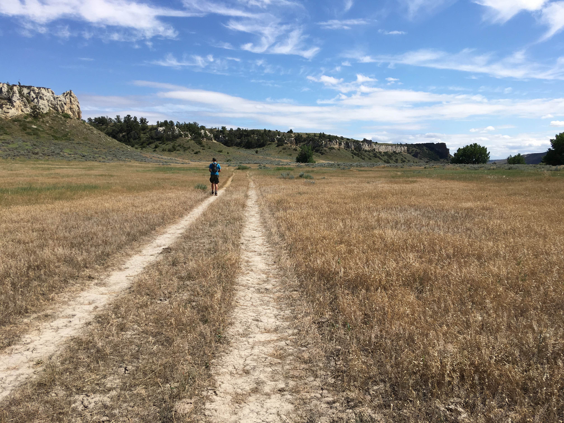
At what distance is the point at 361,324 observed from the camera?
170 inches

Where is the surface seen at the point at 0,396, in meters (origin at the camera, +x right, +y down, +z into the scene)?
(-2.98, 1.96, 3.04)

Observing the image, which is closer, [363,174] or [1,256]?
[1,256]

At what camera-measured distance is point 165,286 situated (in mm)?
5824

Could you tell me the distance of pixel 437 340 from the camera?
3744mm

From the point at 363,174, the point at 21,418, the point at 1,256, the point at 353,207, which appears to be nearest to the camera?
the point at 21,418

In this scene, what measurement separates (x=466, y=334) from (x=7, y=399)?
5.42 meters

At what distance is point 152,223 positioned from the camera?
11258 millimetres

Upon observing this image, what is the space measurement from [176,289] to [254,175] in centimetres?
3905

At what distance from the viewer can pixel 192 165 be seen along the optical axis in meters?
74.8

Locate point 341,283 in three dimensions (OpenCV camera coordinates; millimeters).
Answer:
(1193, 1451, 5766)

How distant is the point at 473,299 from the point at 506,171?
5421cm

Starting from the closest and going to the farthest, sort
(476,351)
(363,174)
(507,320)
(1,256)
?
(476,351) < (507,320) < (1,256) < (363,174)

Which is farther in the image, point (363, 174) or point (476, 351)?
point (363, 174)

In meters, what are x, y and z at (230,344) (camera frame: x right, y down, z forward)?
(-0.72, 1.85, 3.99)

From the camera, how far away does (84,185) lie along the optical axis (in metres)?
25.4

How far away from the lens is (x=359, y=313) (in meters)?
4.55

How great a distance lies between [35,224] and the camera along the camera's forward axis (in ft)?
33.8

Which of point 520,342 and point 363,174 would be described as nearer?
point 520,342

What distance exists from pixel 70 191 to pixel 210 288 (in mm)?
20825

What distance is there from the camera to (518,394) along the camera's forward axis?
293 cm

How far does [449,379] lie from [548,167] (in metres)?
72.4

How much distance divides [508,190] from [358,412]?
2676 centimetres
